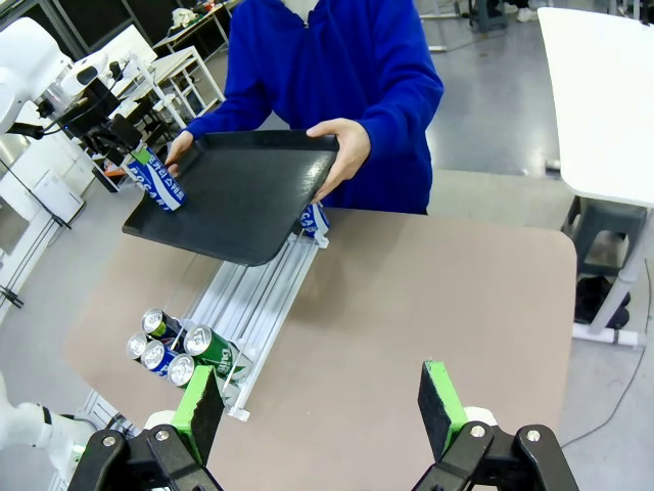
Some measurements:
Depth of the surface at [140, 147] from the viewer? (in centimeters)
52.3 cm
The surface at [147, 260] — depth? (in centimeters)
93.5 cm
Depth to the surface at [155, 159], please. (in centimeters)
56.7 cm
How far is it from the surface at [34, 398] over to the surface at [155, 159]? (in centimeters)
264.0 cm
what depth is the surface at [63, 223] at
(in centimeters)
314.3 cm
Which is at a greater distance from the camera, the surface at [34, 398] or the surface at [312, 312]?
the surface at [34, 398]
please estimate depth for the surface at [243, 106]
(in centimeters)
77.9 cm
